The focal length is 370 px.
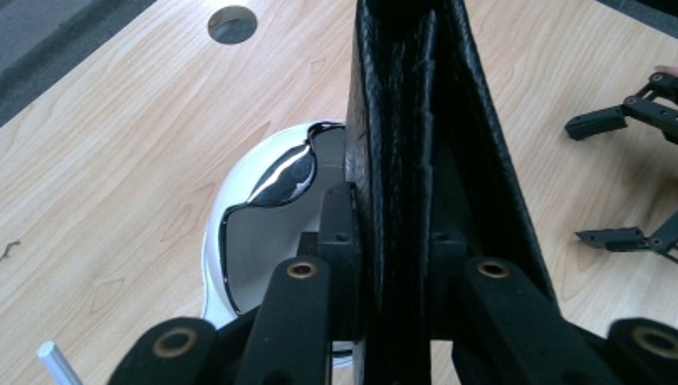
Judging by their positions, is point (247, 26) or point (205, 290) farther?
point (247, 26)

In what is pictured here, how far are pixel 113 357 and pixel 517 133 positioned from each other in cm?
36.5

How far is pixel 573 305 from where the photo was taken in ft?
0.885

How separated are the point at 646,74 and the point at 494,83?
0.482 ft

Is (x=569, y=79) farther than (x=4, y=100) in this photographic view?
No

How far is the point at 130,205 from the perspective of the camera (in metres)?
0.295

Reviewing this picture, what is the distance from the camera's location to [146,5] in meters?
1.163

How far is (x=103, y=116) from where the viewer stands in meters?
0.323

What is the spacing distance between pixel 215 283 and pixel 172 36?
0.919 ft

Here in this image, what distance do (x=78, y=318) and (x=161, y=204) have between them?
0.100 m

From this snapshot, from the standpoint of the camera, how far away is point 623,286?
274 mm

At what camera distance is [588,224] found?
29.1 centimetres

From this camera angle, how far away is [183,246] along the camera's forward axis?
28.4cm

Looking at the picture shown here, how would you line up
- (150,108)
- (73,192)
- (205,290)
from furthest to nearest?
(150,108)
(73,192)
(205,290)

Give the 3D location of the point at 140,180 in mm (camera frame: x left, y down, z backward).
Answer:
(166, -10, -302)

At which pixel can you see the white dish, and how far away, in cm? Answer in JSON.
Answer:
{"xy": [235, 209], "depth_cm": 17.5}

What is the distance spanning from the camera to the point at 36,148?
312mm

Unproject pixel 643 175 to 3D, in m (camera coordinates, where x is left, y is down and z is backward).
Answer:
(-0.258, -0.014, -0.305)
